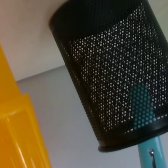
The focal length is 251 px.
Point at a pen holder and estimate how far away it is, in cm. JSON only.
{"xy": [124, 72], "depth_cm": 16.2}
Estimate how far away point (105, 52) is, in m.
0.164
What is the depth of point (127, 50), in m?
0.164
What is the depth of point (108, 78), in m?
0.163
